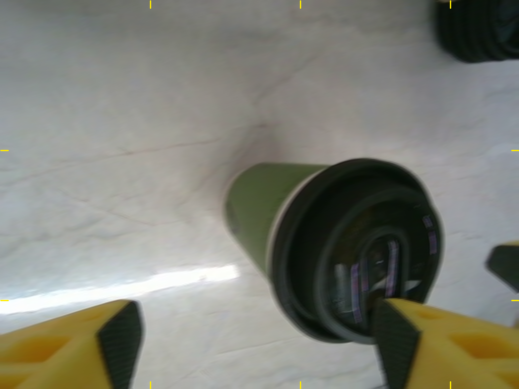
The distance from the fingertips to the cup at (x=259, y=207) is 3 inches.
